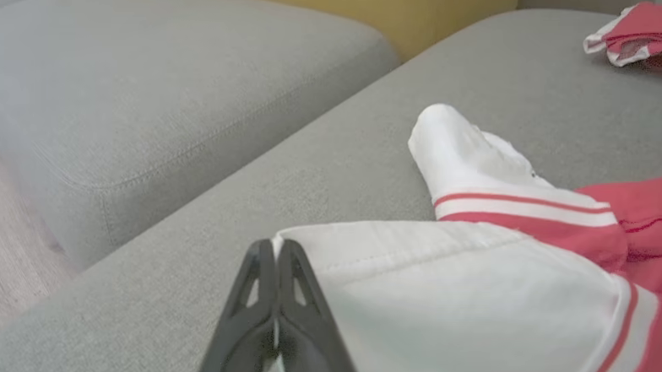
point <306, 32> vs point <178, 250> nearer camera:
Point <178, 250>.
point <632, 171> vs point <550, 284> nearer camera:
Point <550, 284>.
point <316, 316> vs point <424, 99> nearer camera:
Point <316, 316>.
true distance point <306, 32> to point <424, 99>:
31cm.
